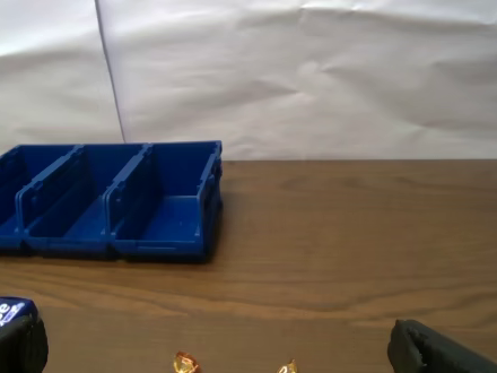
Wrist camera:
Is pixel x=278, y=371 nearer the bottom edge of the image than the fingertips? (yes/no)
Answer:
yes
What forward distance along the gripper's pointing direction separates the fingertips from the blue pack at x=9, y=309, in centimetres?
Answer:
about 16.0 centimetres
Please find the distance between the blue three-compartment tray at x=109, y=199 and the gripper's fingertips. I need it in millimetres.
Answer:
about 292 millimetres
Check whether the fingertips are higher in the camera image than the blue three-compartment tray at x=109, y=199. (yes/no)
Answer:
no
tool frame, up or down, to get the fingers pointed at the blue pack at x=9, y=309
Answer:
down
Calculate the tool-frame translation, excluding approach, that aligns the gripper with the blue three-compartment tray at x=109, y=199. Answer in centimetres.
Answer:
left: 11.7 centimetres; down: 9.4 centimetres
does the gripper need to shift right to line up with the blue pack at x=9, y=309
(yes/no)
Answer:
no
